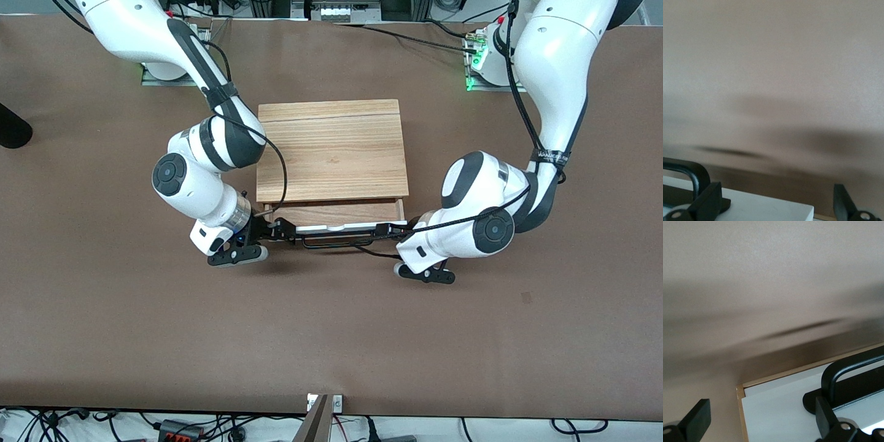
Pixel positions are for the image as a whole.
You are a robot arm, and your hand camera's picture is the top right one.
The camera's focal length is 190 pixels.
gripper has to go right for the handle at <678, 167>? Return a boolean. false
